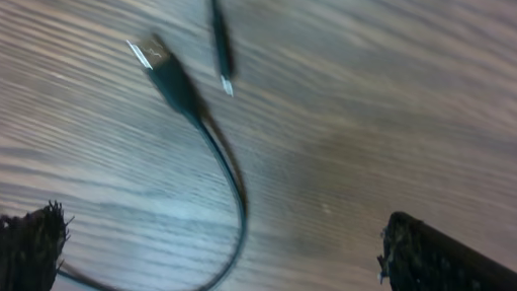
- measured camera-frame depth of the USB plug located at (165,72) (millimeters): 159
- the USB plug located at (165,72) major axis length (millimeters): 49
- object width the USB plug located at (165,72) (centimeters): 1.6
